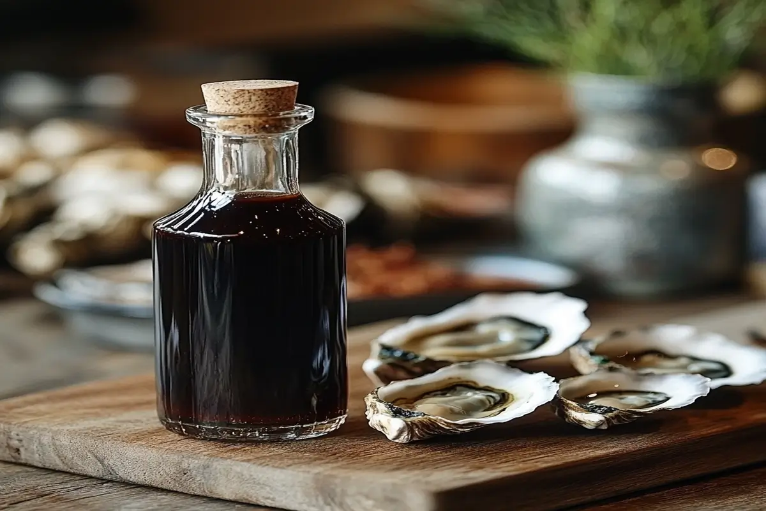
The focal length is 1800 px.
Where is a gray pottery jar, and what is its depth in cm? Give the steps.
Location: (639, 190)
Edge pixels: (570, 139), (740, 268)
Size in the image = √((740 − 570)² + (268 − 139)²) = 213 px
True size ≈ 12.9 cm
Distance from the camera = focal length × true size ÷ size in the image = 1800 × 12.9 ÷ 213 = 109.0 cm
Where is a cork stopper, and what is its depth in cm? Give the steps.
Location: (249, 96)
Edge pixels: (204, 98), (296, 95)
Size in the image = √((296 − 204)² + (98 − 95)²) = 92 px
True size ≈ 3.8 cm
Distance from the camera = focal length × true size ÷ size in the image = 1800 × 3.8 ÷ 92 = 74.3 cm
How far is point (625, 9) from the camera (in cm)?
107.8
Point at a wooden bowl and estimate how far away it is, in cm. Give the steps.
Location: (447, 121)
Edge pixels: (332, 128), (570, 114)
Size in the image = √((570 − 332)² + (128 − 114)²) = 238 px
True size ≈ 20.3 cm
Distance from the camera = focal length × true size ÷ size in the image = 1800 × 20.3 ÷ 238 = 153.5 cm
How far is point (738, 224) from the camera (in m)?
1.093
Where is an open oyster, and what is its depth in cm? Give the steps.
Location: (479, 334)
Edge pixels: (364, 363), (585, 310)
Size in the image = √((585 − 364)² + (363 − 310)²) = 227 px
True size ≈ 10.7 cm
Distance from the camera = focal length × true size ÷ size in the image = 1800 × 10.7 ÷ 227 = 84.8 cm
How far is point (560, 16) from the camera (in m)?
1.131
